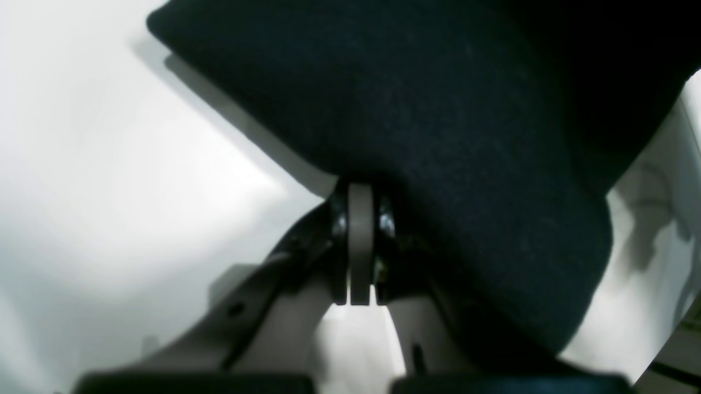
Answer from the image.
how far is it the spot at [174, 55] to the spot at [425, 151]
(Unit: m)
It comes to 0.099 m.
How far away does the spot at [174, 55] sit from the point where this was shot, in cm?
Approximately 10.4 cm.
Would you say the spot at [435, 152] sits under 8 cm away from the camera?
No.
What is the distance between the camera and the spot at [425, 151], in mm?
It's 120 mm away.
